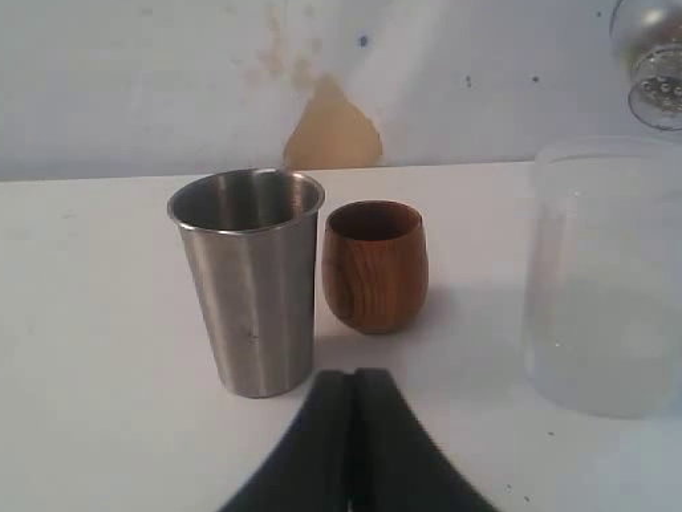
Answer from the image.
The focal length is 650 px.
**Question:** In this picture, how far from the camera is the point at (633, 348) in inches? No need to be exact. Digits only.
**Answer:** 14

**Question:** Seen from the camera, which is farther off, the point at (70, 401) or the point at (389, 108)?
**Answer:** point at (389, 108)

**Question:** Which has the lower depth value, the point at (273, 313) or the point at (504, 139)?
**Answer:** point at (273, 313)

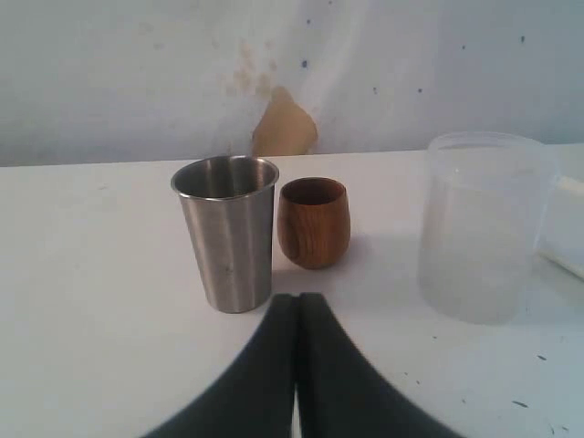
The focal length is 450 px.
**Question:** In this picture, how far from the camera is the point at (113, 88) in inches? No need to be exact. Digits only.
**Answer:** 27

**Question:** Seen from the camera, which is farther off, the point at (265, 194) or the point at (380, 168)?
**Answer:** point at (380, 168)

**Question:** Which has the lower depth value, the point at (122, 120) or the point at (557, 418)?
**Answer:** point at (557, 418)

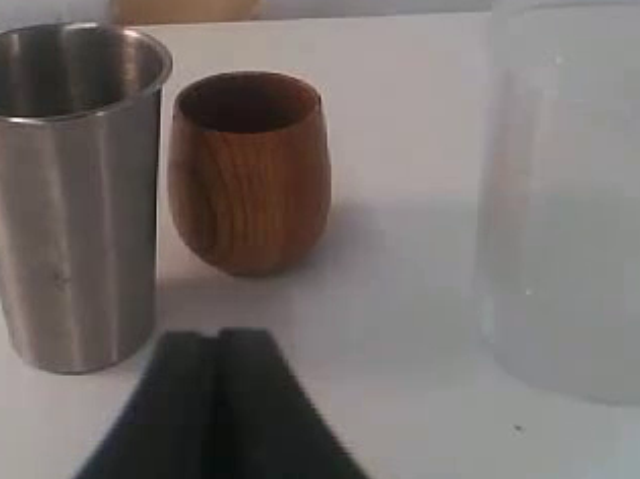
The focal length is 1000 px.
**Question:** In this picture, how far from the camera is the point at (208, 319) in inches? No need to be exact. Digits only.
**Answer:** 17

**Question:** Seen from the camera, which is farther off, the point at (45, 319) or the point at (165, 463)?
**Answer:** point at (45, 319)

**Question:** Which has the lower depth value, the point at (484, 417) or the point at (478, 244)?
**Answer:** point at (484, 417)

